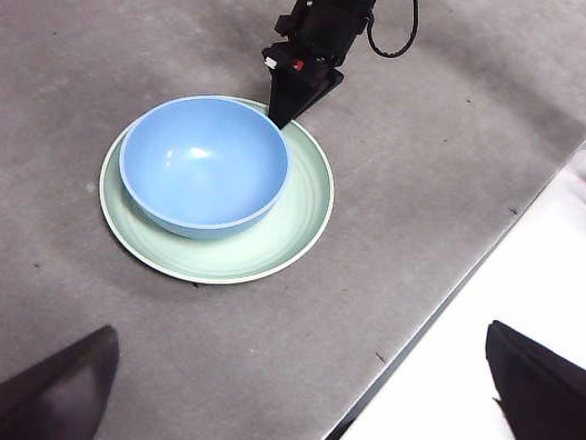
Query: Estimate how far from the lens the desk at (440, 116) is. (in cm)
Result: around 57 centimeters
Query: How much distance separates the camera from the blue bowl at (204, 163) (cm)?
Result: around 47 centimeters
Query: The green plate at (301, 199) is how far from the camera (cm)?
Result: around 47 centimeters
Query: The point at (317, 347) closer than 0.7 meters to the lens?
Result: yes
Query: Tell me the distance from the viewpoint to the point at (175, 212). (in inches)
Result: around 17 inches
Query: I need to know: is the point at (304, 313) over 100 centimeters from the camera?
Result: no
